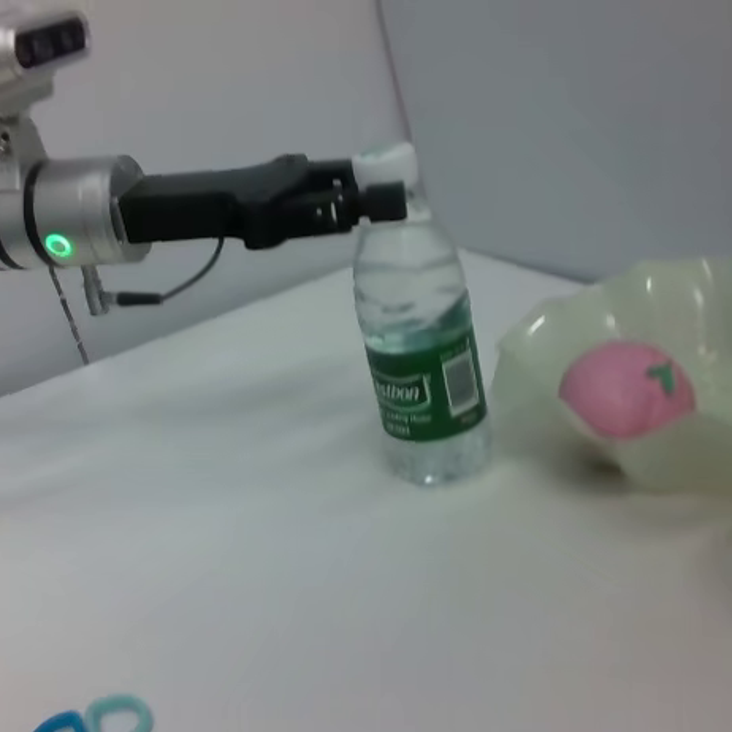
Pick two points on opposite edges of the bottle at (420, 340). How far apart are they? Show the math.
Physical span ≈ 18.3 cm
Edge pixels: (382, 151), (448, 480)
Span in pixels = √((448 - 382)² + (480 - 151)²) = 336 px
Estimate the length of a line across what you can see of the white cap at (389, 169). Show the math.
Physical span ≈ 3.1 cm
Edge pixels: (355, 178), (416, 163)
Span in pixels = √((416 - 355)² + (178 - 163)²) = 63 px
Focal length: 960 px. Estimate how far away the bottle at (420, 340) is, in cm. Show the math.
Distance = focal length · physical span / span in pixels = 960 · 18.3 / 336 = 52.3 cm
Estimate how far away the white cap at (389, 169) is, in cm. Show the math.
Distance = focal length · physical span / span in pixels = 960 · 3.1 / 63 = 47.2 cm
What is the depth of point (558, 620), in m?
0.42
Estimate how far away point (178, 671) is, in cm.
44.6
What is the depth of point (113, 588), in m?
0.52
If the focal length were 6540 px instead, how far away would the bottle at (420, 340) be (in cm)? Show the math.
Distance = focal length · physical span / span in pixels = 6540 · 18.3 / 336 = 356.2 cm
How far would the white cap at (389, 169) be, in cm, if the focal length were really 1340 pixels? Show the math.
Distance = focal length · physical span / span in pixels = 1340 · 3.1 / 63 = 65.9 cm
